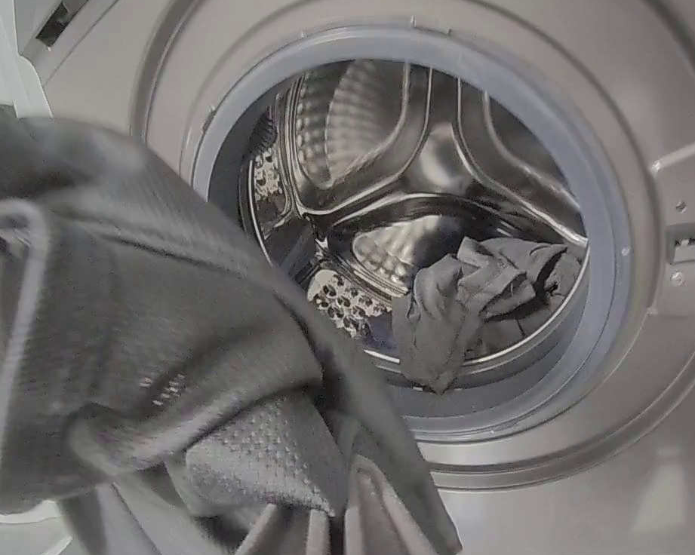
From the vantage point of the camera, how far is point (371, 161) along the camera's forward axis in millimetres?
544

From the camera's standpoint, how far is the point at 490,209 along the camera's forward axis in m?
0.51

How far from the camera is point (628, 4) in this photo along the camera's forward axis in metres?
0.13

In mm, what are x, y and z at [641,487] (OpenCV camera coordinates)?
(246, 179, 265)

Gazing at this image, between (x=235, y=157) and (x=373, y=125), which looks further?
(x=373, y=125)

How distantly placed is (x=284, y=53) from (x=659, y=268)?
0.25 m

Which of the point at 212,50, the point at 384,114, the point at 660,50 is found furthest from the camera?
the point at 384,114

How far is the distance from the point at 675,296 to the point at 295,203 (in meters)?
0.54

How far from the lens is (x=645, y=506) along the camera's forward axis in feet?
0.90

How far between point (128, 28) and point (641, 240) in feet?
1.21

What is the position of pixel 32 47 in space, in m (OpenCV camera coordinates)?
(-0.309, -0.223, 0.278)

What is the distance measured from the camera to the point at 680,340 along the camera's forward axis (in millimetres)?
200

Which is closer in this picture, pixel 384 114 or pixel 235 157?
pixel 235 157

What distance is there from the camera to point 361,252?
25.41 inches

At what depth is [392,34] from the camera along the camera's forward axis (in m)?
0.18

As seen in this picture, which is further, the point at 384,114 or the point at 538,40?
the point at 384,114

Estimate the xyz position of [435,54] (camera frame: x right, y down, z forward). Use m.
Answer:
(0.046, -0.113, 0.180)

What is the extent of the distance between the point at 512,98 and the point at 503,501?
0.35m

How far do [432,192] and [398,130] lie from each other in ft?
0.32

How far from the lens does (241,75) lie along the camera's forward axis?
0.753 feet

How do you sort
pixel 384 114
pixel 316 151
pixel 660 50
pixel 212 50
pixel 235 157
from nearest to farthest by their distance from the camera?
1. pixel 660 50
2. pixel 212 50
3. pixel 235 157
4. pixel 384 114
5. pixel 316 151

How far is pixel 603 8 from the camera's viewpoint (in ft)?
0.46

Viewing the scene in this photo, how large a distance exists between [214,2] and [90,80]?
15.5 cm
